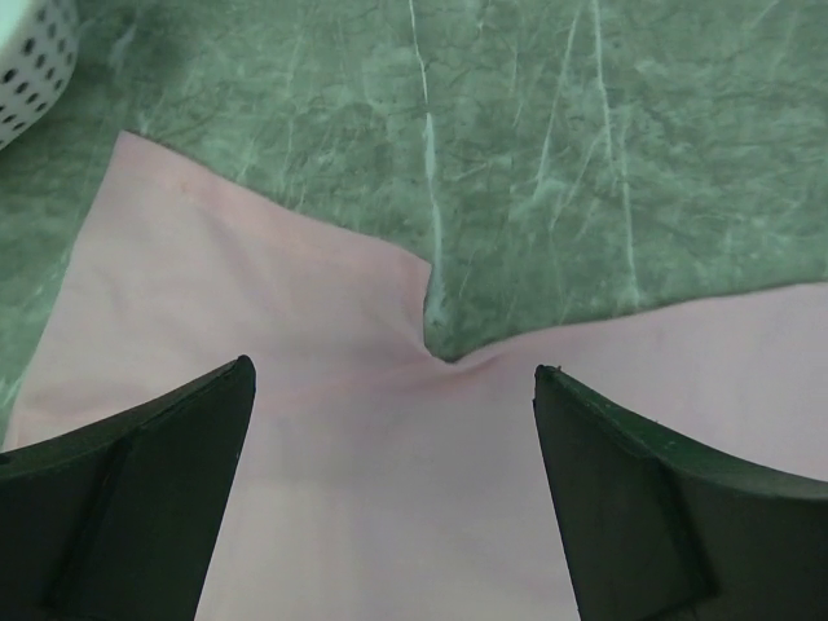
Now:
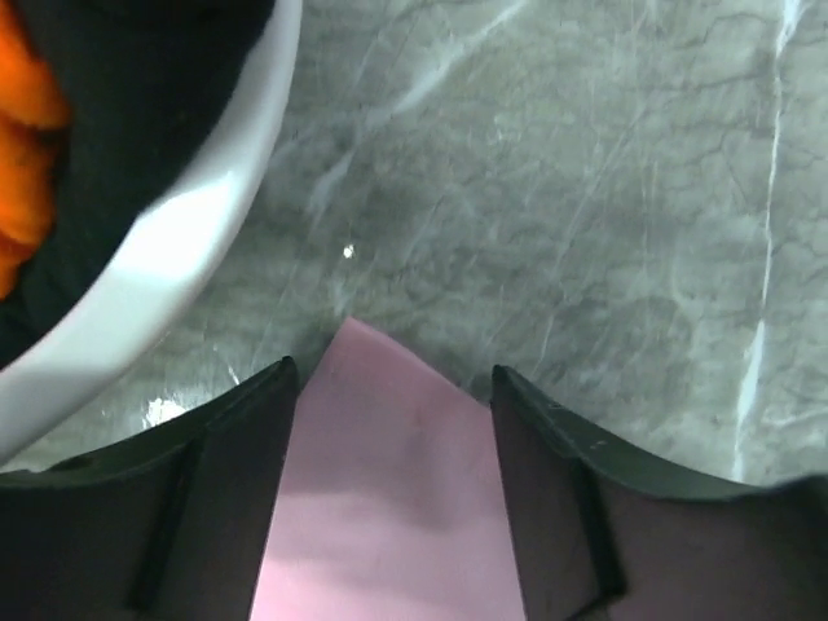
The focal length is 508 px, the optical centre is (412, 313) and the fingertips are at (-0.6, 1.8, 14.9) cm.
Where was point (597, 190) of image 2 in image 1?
[304, 38]
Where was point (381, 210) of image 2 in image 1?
[162, 61]
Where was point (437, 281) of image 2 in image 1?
[209, 105]
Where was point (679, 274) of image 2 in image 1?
[369, 87]
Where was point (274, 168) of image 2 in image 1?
[81, 38]
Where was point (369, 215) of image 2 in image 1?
[154, 65]
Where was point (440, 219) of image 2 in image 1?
[204, 64]
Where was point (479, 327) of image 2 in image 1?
[243, 133]
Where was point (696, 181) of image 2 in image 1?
[367, 28]
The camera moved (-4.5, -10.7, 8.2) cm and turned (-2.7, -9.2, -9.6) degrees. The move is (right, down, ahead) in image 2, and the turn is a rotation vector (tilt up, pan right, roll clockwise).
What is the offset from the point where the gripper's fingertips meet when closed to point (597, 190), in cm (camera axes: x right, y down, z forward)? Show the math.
Same point in image 1: (304, 38)
Lens distortion: small
Without the rotation = (304, 38) rotated by (2.7, 9.2, 9.6) degrees = (435, 3)
Disparity in y = 3 - 190 = -187 px
Pixels from centre = 3 - 313 = -310 px
Depth = (focal length * move down - pixels from centre * move ahead) / disparity = (508 * (-10.7) - (-310) * 8.2) / (-187) = (-5435.6 - (-2542)) / (-187) = -2893.6 / (-187) = 15.5 cm
Right of the camera = (x - centre x) * depth / focal length = (597 - 412) * 15.5 / 508 = 5.6 cm
Down from the camera = (y - centre y) * depth / focal length = (190 - 313) * 15.5 / 508 = -3.8 cm
Offset = (right, down, depth) - fingertips = (5.6, -3.8, 15.5) - (-0.6, 1.8, 14.9) = (6.2, -5.6, 0.6) cm
Between the fingers? no
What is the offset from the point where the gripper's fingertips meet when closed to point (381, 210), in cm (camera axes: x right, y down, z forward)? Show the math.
Same point in image 1: (162, 61)
Lens distortion: small
Without the rotation = (162, 61) rotated by (2.7, 9.2, 9.6) degrees = (296, 15)
Disparity in y = 15 - 210 = -195 px
Pixels from centre = 15 - 313 = -298 px
Depth = (focal length * move down - pixels from centre * move ahead) / disparity = (508 * (-10.7) - (-298) * 8.2) / (-195) = (-5435.6 - (-2443.6)) / (-195) = -2992 / (-195) = 15.3 cm
Right of the camera = (x - centre x) * depth / focal length = (381 - 412) * 15.3 / 508 = -0.9 cm
Down from the camera = (y - centre y) * depth / focal length = (210 - 313) * 15.3 / 508 = -3.1 cm
Offset = (right, down, depth) - fingertips = (-0.9, -3.1, 15.3) - (-0.6, 1.8, 14.9) = (-0.3, -4.9, 0.4) cm
Between the fingers? no
